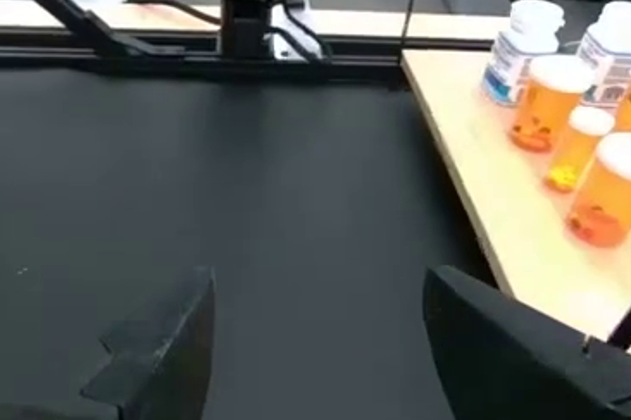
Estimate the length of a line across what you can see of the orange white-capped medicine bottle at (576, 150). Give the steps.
Actual size: about 6.4 cm
Edges: (557, 189), (597, 109)
Size in the image = sqrt((597 - 557)^2 + (189 - 109)^2) = 89 px
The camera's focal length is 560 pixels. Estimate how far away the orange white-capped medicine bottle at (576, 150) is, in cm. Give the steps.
Distance = focal length * actual size / size in the image = 560 * 6.4 / 89 = 40.3 cm
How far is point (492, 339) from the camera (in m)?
0.079
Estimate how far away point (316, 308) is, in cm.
37.9
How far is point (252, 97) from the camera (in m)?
0.572
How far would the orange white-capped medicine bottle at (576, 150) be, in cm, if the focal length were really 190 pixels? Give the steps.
Distance = focal length * actual size / size in the image = 190 * 6.4 / 89 = 13.7 cm
